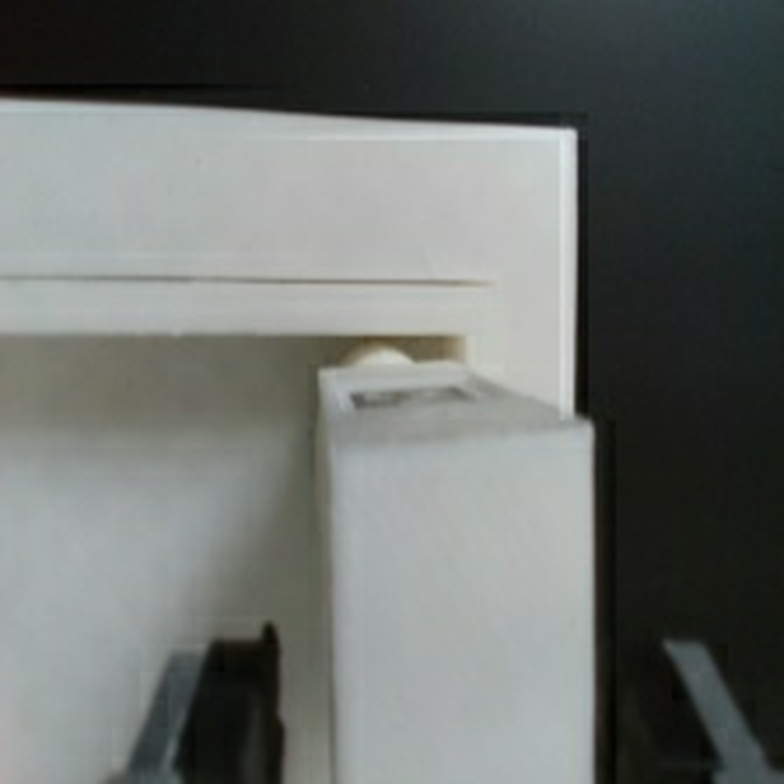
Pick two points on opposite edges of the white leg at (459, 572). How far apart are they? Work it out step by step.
Physical size ≈ 3.0 cm
Edges: (329, 574), (592, 571)
Size in pixels = √((592 − 329)² + (574 − 571)²) = 263 px
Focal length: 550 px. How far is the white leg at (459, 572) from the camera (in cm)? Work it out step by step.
Distance = focal length × physical size / size in pixels = 550 × 3.0 / 263 = 6.3 cm
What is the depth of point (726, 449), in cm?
17.2
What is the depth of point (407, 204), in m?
0.124
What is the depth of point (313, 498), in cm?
15.0
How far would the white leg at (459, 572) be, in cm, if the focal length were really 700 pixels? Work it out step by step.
Distance = focal length × physical size / size in pixels = 700 × 3.0 / 263 = 8.0 cm
